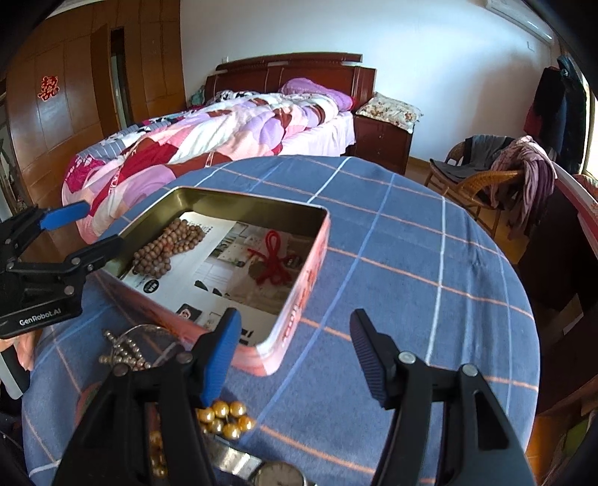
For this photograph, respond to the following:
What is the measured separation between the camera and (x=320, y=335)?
0.17 meters

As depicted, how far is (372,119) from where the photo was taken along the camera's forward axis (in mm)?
1602

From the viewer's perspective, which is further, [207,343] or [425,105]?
[425,105]

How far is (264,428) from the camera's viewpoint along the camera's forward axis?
116mm

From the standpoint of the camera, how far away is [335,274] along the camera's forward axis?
213 millimetres

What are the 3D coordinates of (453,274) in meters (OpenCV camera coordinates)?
(0.174, 0.021, 0.202)

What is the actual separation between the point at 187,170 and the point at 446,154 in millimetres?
2311

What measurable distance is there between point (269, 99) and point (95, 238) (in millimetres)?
1531

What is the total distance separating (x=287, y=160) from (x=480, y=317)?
1.210 feet

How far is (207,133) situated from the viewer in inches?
29.19

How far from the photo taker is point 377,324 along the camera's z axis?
0.566 feet

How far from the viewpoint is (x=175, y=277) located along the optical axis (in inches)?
8.26

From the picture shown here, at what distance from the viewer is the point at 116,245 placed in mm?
135

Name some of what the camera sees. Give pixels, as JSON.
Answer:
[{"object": "watch", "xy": [278, 476]}, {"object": "metal bead chain", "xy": [125, 351]}]

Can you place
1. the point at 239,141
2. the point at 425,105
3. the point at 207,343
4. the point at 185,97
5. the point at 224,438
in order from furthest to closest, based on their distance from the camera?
the point at 185,97, the point at 425,105, the point at 239,141, the point at 224,438, the point at 207,343

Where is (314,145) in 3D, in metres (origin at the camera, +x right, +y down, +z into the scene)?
(0.127, -0.620, 1.190)

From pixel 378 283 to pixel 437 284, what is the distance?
0.07 metres

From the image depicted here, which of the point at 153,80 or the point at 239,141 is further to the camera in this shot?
the point at 153,80
